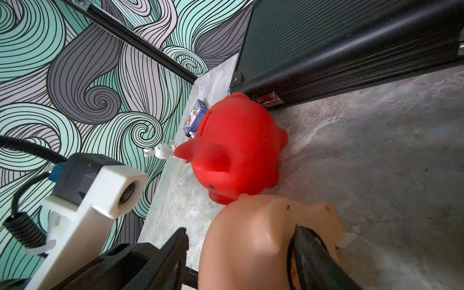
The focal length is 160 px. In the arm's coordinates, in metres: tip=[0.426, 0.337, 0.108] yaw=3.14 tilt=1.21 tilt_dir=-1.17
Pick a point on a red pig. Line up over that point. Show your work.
Red pig: at (236, 145)
Where the gripper would land: (314, 244)
Error right in the image: about -0.021 m
Error up in the image: about 0.077 m
Image right, in the arm's axes = (cos(yaw), sin(yaw)) = (cos(3.14), sin(3.14)) = (-1.000, 0.002)
Image up, in the arm's axes = (-sin(yaw), cos(yaw)) = (-0.002, -1.000)
Move = error right * image right + error up * image up = -0.021 * (-1.000, 0.002) + 0.077 * (-0.002, -1.000) = (0.021, -0.077) m
Target = tip + move = (0.426, 0.337) + (0.021, -0.077) = (0.447, 0.260) m
Distance to move = sqrt(0.021^2 + (-0.077)^2) = 0.080 m
Lined up already (within 0.02 m)? 0.080 >= 0.02, so no
